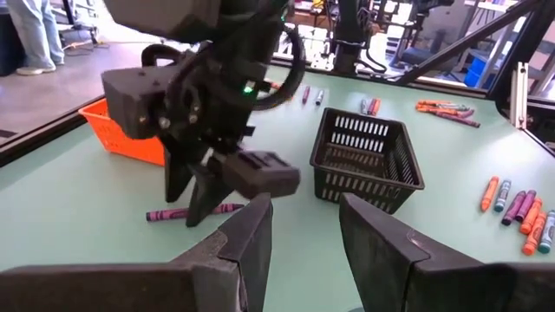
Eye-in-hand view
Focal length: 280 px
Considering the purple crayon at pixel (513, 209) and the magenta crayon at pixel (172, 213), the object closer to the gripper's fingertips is the magenta crayon.
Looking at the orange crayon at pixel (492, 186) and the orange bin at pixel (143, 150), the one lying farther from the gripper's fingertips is the orange crayon.
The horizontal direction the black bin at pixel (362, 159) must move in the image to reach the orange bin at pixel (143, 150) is left.
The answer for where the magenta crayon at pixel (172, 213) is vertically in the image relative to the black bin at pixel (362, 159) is down.
